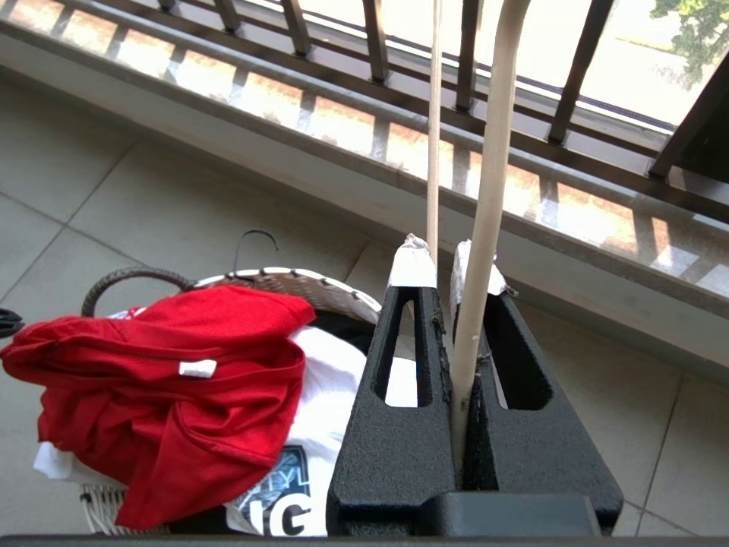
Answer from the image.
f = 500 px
Q1. If the garment at 181,434 swapped spots with whatever lies at the centre of the frame, would the centre item head right or left?
A1. left

Q2. A person stands in front of the camera, facing it. Which of their hands, right or left, is farther from the garment at 181,434?
A2. left

